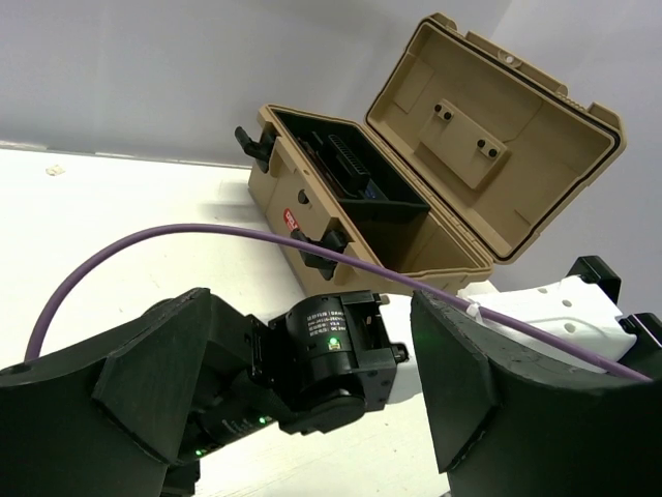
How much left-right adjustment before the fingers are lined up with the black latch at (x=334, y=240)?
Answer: right by 0.018 m
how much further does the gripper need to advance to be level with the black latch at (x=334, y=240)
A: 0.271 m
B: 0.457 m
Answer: A
